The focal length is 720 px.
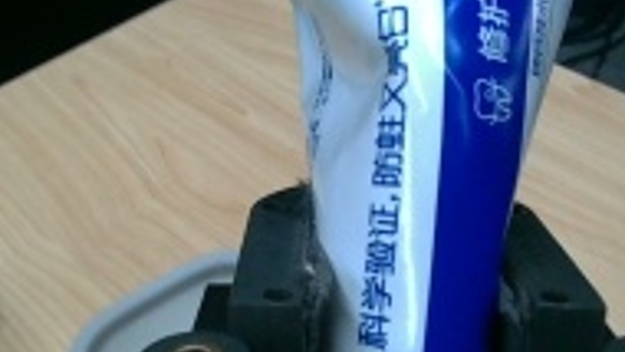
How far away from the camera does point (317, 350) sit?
0.080 metres

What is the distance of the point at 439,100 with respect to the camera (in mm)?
74

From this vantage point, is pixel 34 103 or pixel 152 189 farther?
pixel 34 103

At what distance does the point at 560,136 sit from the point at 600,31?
127.2 cm

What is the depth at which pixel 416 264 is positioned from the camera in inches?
3.00

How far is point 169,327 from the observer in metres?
0.245

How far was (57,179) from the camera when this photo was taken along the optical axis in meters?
0.458

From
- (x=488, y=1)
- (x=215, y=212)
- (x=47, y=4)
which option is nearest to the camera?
(x=488, y=1)

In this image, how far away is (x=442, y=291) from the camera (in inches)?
3.00

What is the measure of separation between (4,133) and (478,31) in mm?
486

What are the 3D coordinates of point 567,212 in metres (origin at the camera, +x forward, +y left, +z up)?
(0.390, -0.140, -0.020)

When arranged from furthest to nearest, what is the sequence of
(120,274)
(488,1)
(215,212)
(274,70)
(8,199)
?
(274,70), (8,199), (215,212), (120,274), (488,1)

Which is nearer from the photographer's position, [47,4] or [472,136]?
[472,136]

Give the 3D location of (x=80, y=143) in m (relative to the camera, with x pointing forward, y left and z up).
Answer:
(0.483, 0.155, 0.021)

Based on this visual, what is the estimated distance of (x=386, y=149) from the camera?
0.076 m

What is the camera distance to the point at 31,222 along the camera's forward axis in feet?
1.422

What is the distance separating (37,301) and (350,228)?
0.351m

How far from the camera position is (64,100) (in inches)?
20.53

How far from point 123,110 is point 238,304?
0.450 m

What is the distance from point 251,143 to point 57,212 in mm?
126

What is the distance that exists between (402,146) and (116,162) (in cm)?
41.1

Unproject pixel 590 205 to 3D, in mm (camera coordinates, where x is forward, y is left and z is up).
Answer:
(391, -154, -17)

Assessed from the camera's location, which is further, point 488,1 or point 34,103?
point 34,103
